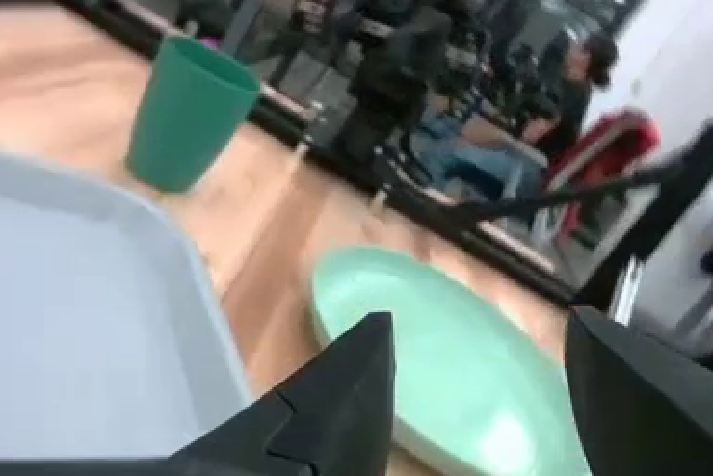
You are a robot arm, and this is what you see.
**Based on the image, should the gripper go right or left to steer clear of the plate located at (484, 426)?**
Left.

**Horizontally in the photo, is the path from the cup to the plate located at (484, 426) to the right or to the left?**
Right.

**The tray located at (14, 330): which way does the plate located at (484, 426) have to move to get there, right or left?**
Left.

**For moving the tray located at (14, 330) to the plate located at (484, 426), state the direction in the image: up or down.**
Down.

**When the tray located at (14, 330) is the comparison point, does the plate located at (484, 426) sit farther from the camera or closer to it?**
Farther.

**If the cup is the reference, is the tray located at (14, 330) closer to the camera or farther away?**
Closer.

